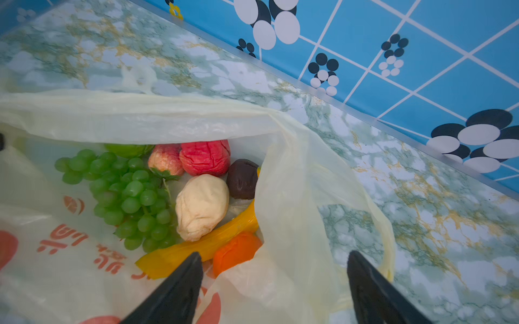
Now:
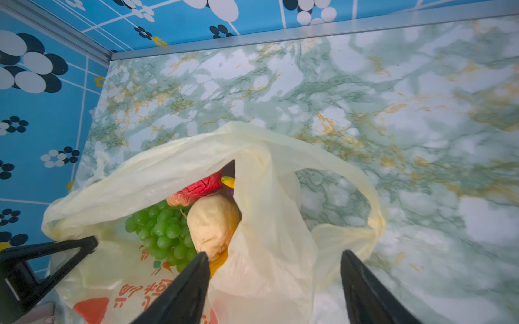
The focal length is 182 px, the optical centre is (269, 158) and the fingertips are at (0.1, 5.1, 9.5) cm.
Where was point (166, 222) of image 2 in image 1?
[142, 184]
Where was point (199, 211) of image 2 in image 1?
[204, 185]
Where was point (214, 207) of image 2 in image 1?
[220, 188]
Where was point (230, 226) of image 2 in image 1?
[225, 212]
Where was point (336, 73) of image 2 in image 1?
[330, 130]
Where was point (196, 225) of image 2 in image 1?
[197, 197]
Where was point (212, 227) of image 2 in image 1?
[213, 206]
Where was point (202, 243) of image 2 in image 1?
[194, 219]
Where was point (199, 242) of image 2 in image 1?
[190, 217]
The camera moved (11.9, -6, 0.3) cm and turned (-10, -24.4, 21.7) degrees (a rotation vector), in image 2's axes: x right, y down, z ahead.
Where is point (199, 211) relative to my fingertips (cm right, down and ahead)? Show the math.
Match in image 1: (204, 185)
Lens distortion: small
Without the rotation = (204, 185) rotated by (10, 24.4, -21.7) degrees = (291, 159)
Parallax in x = 291 − 199 = 92 px
Pixels from centre = 291 − 269 = 22 px
Depth = (focal length × move right − pixels from centre × move ahead) / parallax = (182 × 11.9 − 22 × 0.3) / 92 = (2165.8 − 6.6) / 92 = 2159.2 / 92 = 23.5 cm
Right of the camera ≈ -9.1 cm
Down from the camera ≈ 6.4 cm
From the fingertips = (right, down, depth) − fingertips = (-9.1, 6.4, 23.5) − (0.1, 5.1, 9.5) = (-9.2, 1.3, 14.0) cm
Between the fingers? no
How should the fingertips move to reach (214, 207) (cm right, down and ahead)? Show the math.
Match in image 1: (220, 188)
Lens distortion: small
Without the rotation = (220, 188) rotated by (10, 24.4, -21.7) degrees = (306, 157)
Parallax in x = 306 − 214 = 92 px
Pixels from centre = 306 − 269 = 37 px
Depth = (focal length × move right − pixels from centre × move ahead) / parallax = (182 × 11.9 − 37 × 0.3) / 92 = (2165.8 − 11.1) / 92 = 2154.7 / 92 = 23.4 cm
Right of the camera ≈ -7.1 cm
Down from the camera ≈ 6.0 cm
From the fingertips = (right, down, depth) − fingertips = (-7.1, 6.0, 23.4) − (0.1, 5.1, 9.5) = (-7.2, 0.9, 13.9) cm
Between the fingers? no
